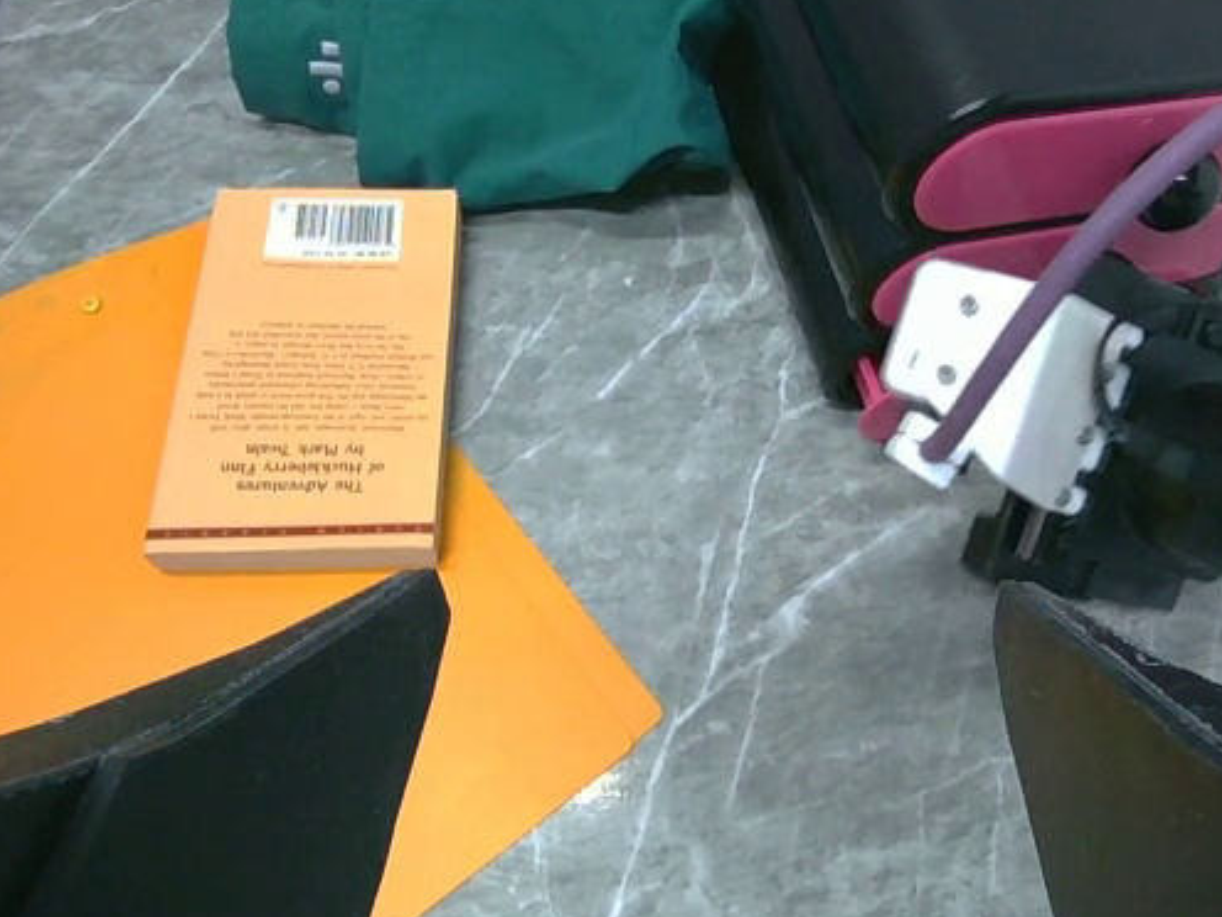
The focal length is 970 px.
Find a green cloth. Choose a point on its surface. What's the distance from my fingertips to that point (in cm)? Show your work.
Where the fingertips would meet: at (716, 599), depth ≈ 14.9 cm
Green cloth: at (516, 35), depth ≈ 46.1 cm
Ahead = object depth − fingertip depth = 46.1 − 14.9 = 31.2 cm
Right of the fingertips ≈ -10.9 cm
Down from the fingertips ≈ -23.3 cm
Straight-line distance = √(ahead² + right² + down²) = √(31.2² + (-10.9)² + (-23.3)²) = 40.4 cm
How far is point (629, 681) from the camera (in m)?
0.38
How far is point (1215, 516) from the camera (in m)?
0.27
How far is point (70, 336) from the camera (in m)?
0.41
